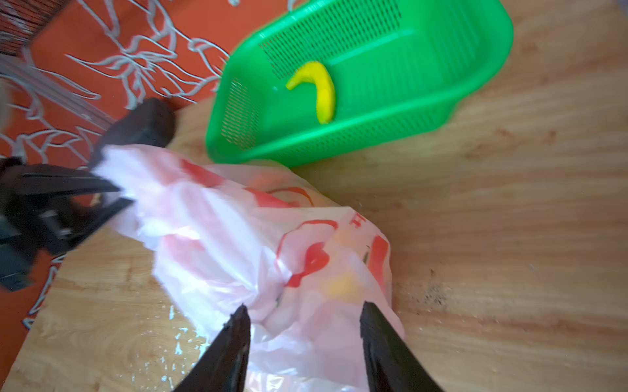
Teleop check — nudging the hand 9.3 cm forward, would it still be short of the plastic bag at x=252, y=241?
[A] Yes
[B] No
B
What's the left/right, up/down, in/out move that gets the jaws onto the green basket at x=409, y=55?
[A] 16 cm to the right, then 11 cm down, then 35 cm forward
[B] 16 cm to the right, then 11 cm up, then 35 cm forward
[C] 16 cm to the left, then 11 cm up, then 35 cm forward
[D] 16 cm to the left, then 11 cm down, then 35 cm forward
B
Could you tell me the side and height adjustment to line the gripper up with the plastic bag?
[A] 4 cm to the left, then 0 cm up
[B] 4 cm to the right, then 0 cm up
A
